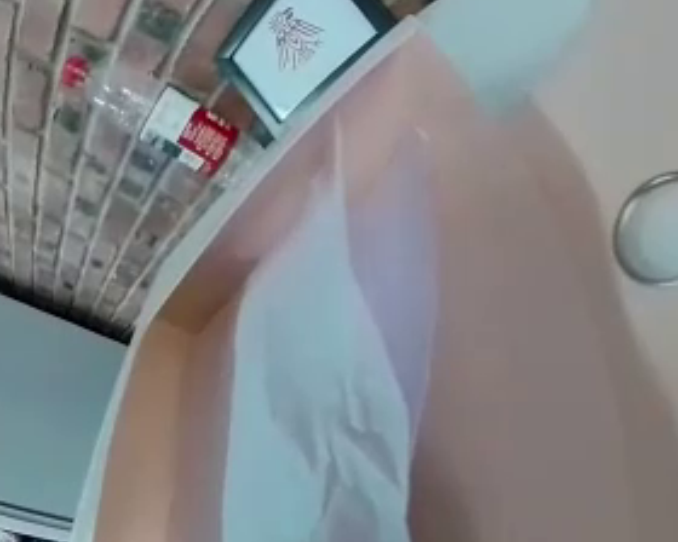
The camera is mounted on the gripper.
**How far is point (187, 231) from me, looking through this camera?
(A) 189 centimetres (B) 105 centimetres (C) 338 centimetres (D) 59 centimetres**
(D) 59 centimetres

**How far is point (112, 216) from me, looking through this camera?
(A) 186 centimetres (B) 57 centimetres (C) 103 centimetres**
(B) 57 centimetres

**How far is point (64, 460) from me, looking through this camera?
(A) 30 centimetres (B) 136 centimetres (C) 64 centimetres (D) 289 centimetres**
(C) 64 centimetres

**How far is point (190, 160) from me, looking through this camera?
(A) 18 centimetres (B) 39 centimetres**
(B) 39 centimetres

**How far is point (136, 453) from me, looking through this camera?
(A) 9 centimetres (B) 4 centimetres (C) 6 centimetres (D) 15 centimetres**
(D) 15 centimetres

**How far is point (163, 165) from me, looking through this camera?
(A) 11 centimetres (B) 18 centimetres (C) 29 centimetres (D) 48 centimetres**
(D) 48 centimetres

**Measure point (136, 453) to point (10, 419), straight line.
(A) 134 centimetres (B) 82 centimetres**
(B) 82 centimetres

